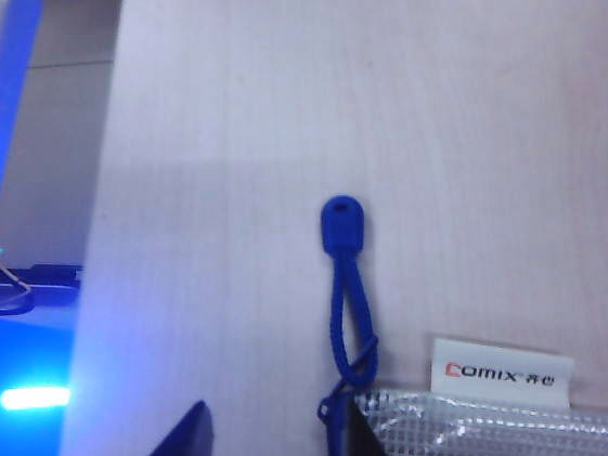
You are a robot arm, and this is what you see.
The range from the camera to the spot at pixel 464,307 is 16.0 cm.
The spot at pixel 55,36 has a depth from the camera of 101.4 cm.
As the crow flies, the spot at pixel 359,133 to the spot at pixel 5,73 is 17.5 cm.
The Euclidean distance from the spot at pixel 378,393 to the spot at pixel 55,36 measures 109.7 cm.
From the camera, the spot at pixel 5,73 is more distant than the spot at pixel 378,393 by 8.2 cm.
